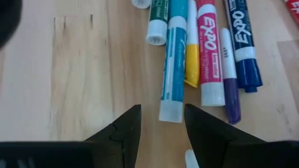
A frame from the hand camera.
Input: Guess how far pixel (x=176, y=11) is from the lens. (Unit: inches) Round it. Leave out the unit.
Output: 5
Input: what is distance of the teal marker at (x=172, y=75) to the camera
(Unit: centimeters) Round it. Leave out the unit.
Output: 12
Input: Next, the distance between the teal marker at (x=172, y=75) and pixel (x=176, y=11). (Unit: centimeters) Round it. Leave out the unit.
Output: 6
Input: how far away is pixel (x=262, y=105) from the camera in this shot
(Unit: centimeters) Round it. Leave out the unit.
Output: 14
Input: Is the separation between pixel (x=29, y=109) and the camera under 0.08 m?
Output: no
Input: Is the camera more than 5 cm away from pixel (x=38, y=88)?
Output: yes
